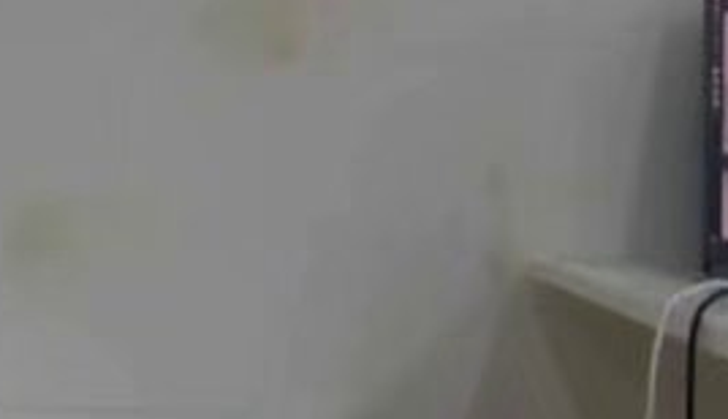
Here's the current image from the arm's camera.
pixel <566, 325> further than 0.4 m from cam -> yes
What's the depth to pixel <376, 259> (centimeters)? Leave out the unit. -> 74.3
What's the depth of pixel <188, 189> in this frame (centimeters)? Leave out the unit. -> 69.3
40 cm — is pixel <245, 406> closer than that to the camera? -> no
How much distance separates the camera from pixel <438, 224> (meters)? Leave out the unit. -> 0.756
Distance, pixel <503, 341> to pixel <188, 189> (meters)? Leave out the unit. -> 0.300
